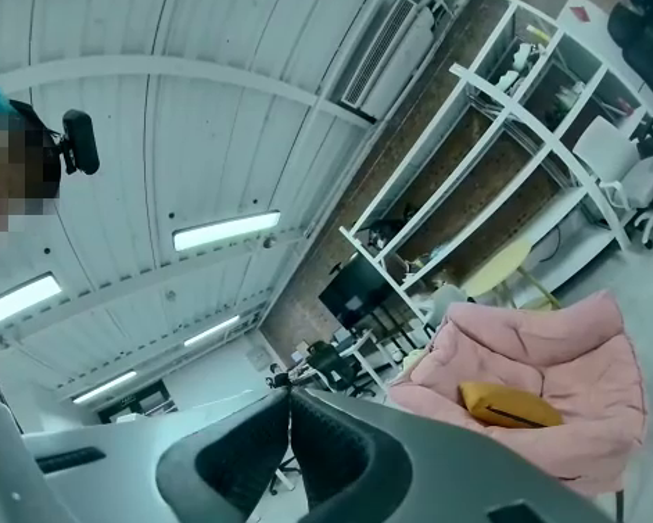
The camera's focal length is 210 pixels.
Depth check: is point x=431, y=400 in front of point x=424, y=186 from the camera's point of view?
A) Yes
B) No

A) Yes

Measure point x=433, y=253 to point x=424, y=186, straight line.
A) 4.6 ft
B) 3.0 ft

B) 3.0 ft

Give me the difference in range between point x=368, y=181 and point x=433, y=253, the first being farther.
A) 4.1 ft
B) 6.2 ft
C) 9.4 ft
D) 2.7 ft

D) 2.7 ft

More than 20 ft between the camera and point x=171, y=287?
A) Yes
B) No

B) No

Of point x=338, y=369 and point x=193, y=258, which lies nearer to the camera?
A) point x=193, y=258
B) point x=338, y=369

A) point x=193, y=258

How far is it from point x=338, y=369 over to point x=193, y=258?
A) 15.8 ft
B) 4.8 ft
C) 2.6 ft
D) 8.7 ft

D) 8.7 ft

